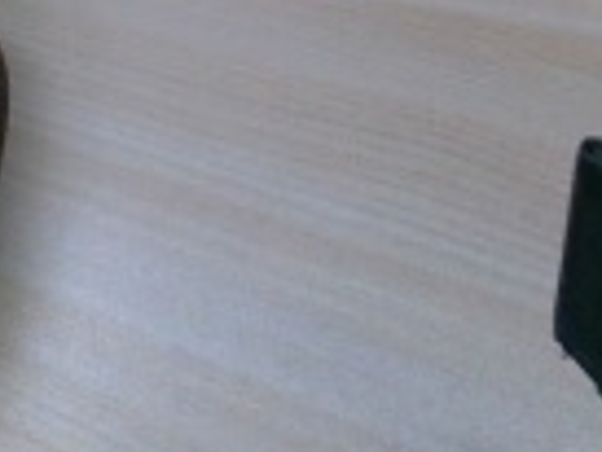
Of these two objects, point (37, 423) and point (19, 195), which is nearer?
point (37, 423)

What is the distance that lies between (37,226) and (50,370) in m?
0.028

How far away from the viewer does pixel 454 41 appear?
18.4cm

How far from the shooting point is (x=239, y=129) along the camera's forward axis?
17.9cm

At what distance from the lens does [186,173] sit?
6.90 inches

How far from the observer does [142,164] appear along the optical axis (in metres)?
0.177

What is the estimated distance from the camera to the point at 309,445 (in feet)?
0.493

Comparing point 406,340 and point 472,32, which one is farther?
point 472,32

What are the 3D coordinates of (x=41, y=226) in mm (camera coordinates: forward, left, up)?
(172, 48, 0)

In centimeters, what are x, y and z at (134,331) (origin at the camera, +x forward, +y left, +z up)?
(16.1, 2.8, -1.8)

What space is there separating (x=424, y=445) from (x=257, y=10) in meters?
0.091

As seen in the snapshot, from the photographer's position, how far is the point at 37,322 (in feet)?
0.535

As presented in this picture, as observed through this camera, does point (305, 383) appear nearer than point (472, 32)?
Yes

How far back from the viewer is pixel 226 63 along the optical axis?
0.187 meters

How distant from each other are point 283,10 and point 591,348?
110 mm

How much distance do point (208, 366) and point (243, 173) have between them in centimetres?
3.7

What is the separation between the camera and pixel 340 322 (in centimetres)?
15.9

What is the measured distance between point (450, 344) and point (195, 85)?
0.069 m

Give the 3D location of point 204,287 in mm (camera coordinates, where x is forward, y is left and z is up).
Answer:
(164, 17, -10)

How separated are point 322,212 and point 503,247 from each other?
3.0 cm

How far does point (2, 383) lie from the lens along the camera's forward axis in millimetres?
158
